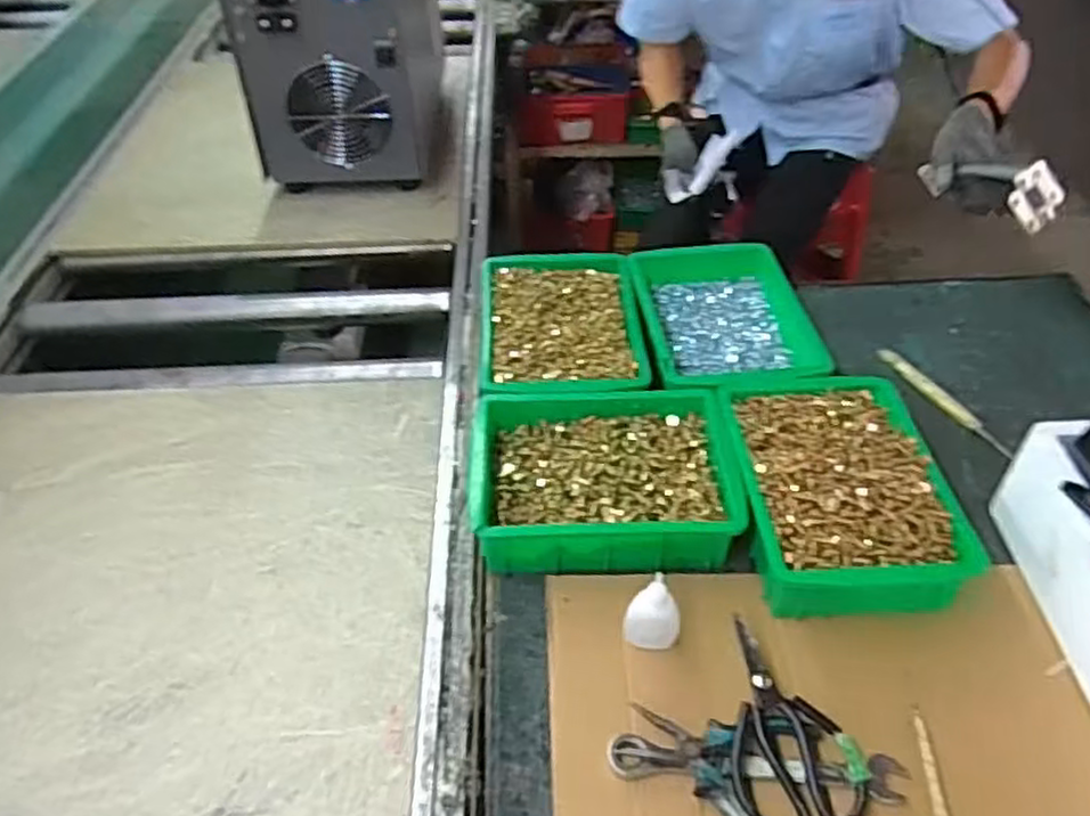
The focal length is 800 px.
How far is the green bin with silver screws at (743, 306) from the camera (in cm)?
94.4
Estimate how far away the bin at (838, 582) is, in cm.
76.2
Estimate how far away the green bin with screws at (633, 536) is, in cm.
78.1
